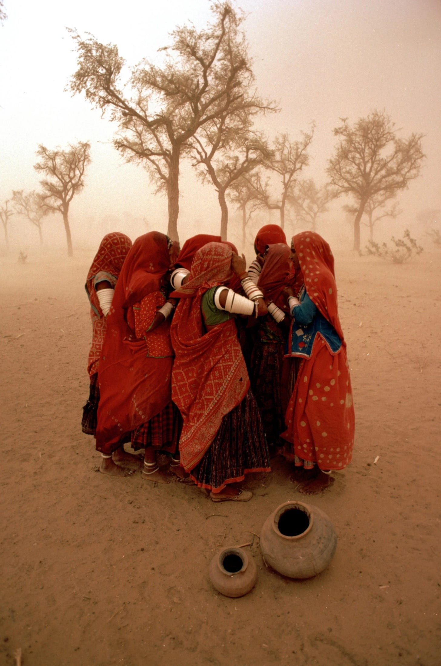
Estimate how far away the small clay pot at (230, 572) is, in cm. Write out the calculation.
Edge pixels: (232, 546), (232, 597)
Physical span: about 30.2 cm
Span in pixels = 597 - 546 = 51 px
Focal length: about 370 px
Depth = focal length * physical span / span in pixels = 370 * 30.2 / 51 = 219.1 cm
